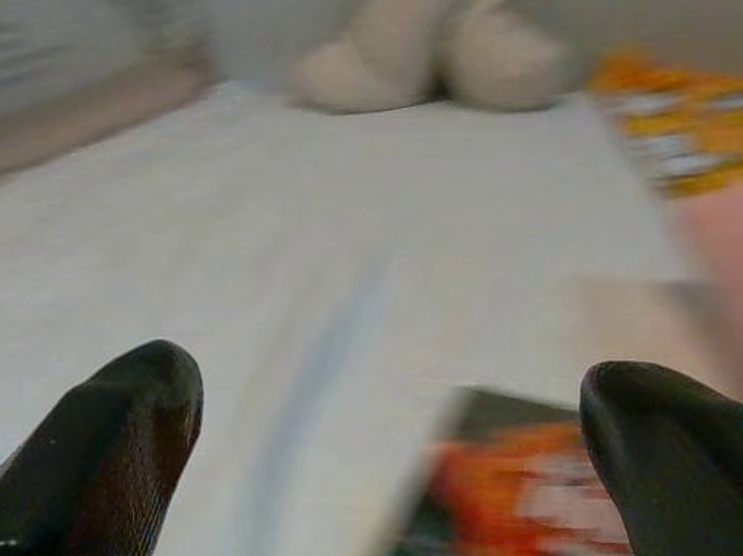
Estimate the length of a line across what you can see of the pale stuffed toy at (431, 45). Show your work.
Physical size: about 37.6 cm
Opposite edges: (323, 45), (561, 45)
Size in the image = 561 - 323 = 238 px
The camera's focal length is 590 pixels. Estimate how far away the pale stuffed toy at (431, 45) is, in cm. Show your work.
Depth = focal length * physical size / size in the image = 590 * 37.6 / 238 = 93.2 cm
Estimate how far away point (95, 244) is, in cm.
55.5
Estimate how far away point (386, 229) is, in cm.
56.4
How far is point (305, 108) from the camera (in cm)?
94.5
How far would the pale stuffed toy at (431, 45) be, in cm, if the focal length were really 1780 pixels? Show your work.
Depth = focal length * physical size / size in the image = 1780 * 37.6 / 238 = 281.2 cm
